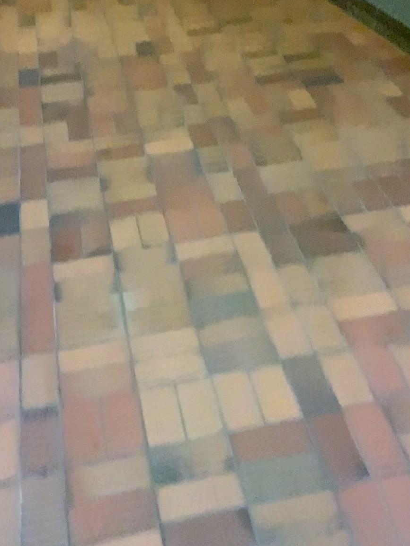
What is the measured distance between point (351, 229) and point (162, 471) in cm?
111

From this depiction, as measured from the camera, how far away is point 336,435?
1905mm

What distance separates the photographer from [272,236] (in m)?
2.54

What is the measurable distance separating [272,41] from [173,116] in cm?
91

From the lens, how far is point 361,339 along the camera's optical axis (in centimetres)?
216

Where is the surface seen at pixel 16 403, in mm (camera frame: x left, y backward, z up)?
(489, -2024, -337)

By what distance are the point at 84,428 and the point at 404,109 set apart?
2012 millimetres

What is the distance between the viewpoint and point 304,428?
6.32 ft

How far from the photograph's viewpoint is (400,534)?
5.58ft

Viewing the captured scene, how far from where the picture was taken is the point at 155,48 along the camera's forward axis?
3.78 m

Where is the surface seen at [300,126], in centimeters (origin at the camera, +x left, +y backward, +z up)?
(-40, -311, 61)

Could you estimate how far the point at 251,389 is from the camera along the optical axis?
203cm

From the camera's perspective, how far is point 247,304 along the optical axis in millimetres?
2291

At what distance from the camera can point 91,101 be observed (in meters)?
3.34

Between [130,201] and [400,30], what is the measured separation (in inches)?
74.2

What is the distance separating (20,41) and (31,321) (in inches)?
86.1

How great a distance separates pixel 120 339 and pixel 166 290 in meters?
0.24

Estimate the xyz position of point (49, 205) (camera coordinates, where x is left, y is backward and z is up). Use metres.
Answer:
(0.56, -2.73, 0.25)
